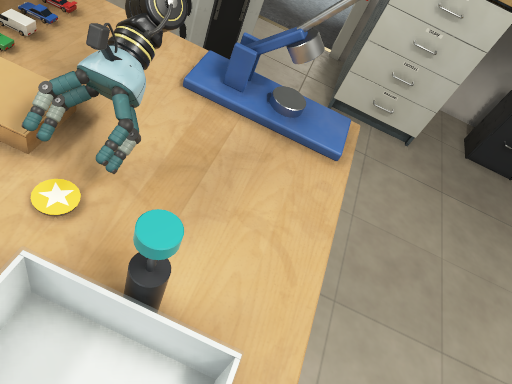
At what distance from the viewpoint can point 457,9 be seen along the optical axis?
1.76 m

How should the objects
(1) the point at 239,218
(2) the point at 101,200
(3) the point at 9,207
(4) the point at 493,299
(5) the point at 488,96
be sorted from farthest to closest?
(5) the point at 488,96 → (4) the point at 493,299 → (1) the point at 239,218 → (2) the point at 101,200 → (3) the point at 9,207

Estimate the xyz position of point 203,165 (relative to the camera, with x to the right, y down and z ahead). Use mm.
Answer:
(-89, -45, 694)

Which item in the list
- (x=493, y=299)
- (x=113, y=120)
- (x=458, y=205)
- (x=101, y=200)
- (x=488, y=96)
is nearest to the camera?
(x=101, y=200)

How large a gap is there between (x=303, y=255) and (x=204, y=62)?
0.45 meters

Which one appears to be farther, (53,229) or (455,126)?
(455,126)

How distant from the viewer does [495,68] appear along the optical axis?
7.912ft

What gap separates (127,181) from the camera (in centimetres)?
62.5

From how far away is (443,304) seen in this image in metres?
1.67

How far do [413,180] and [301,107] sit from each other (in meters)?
1.51

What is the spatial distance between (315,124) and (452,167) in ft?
5.87

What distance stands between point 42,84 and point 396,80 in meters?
1.86

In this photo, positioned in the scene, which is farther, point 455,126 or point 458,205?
point 455,126

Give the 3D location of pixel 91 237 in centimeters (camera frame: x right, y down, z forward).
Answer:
(-22.1, 6.1, 55.0)

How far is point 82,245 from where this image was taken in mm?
539

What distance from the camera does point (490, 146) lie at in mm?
2317

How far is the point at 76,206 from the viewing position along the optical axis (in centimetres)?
56.9

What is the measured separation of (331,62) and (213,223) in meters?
2.25

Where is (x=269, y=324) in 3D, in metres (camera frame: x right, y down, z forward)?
(0.018, 0.179, 0.553)

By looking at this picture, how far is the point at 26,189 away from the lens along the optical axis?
0.56 m

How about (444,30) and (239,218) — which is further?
(444,30)

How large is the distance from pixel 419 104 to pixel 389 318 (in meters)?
1.12

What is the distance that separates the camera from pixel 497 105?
2338 mm
